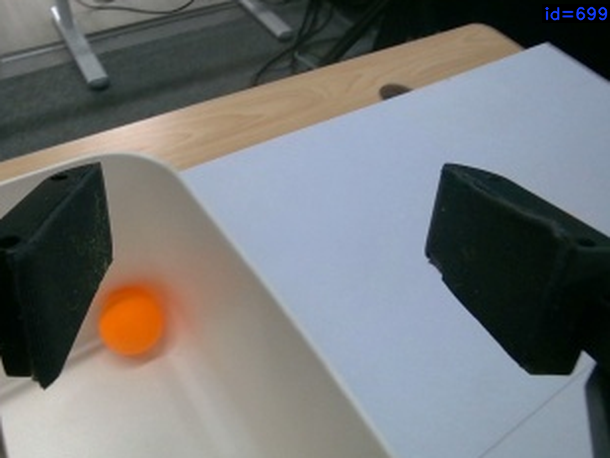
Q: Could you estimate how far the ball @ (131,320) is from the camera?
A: 26.5 centimetres
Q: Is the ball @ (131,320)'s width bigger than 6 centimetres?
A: No
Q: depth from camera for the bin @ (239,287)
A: 17.9 centimetres
